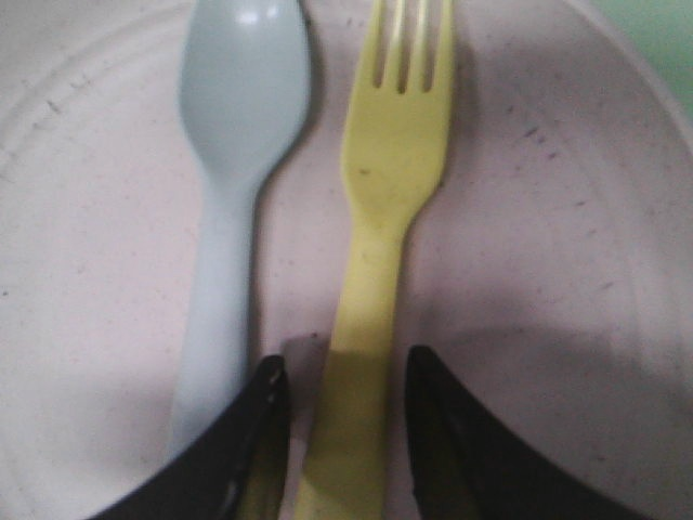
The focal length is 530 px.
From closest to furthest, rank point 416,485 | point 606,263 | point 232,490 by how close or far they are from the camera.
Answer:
1. point 232,490
2. point 416,485
3. point 606,263

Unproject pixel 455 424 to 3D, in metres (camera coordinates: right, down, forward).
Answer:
(0.017, 0.027, 0.082)

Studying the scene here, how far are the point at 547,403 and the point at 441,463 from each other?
52mm

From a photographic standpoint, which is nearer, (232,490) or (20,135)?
(232,490)

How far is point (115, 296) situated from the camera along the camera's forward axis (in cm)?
13.1

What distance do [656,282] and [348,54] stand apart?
90mm

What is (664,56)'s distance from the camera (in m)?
0.133

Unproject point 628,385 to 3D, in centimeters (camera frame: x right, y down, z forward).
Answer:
(6.4, 3.1, 12.1)

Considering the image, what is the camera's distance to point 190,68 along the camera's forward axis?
0.442 ft

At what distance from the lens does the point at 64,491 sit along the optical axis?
5.06 inches

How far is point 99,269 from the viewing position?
0.433 ft

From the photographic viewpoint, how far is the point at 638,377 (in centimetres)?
12.0

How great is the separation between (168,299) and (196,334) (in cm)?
1.2

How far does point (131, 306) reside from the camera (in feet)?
0.430

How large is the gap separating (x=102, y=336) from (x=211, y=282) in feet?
0.099

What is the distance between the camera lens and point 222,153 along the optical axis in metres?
0.132

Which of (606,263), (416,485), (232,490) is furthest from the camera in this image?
(606,263)

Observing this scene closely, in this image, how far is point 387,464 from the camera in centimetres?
12.5

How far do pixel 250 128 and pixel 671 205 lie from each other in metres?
0.100

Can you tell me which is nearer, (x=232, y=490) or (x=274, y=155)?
(x=232, y=490)

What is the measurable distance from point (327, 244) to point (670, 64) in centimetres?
9.6

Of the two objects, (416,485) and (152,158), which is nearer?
(416,485)

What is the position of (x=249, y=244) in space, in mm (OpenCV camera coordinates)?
(-23, -1, 130)
